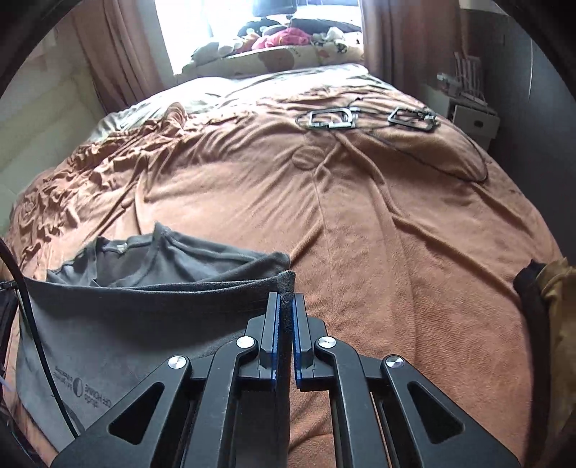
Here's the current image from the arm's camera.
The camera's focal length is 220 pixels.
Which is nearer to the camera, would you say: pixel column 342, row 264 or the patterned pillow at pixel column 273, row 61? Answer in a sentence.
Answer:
Of pixel column 342, row 264 and the patterned pillow at pixel column 273, row 61, the lower depth value goes to pixel column 342, row 264.
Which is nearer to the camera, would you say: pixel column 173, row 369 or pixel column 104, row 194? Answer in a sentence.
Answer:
Of pixel column 173, row 369 and pixel column 104, row 194, the lower depth value goes to pixel column 173, row 369.
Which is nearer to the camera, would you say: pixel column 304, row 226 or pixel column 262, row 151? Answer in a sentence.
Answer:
Of pixel column 304, row 226 and pixel column 262, row 151, the lower depth value goes to pixel column 304, row 226.
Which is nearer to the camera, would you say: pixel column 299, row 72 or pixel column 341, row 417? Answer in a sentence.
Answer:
Of pixel column 299, row 72 and pixel column 341, row 417, the lower depth value goes to pixel column 341, row 417.
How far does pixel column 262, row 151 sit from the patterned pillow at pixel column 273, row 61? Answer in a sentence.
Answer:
The direct distance between the patterned pillow at pixel column 273, row 61 and pixel column 262, row 151 works out to 112.4 cm.
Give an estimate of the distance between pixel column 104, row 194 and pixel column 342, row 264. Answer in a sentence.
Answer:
Pixel column 104, row 194 and pixel column 342, row 264 sit about 63.5 cm from each other.
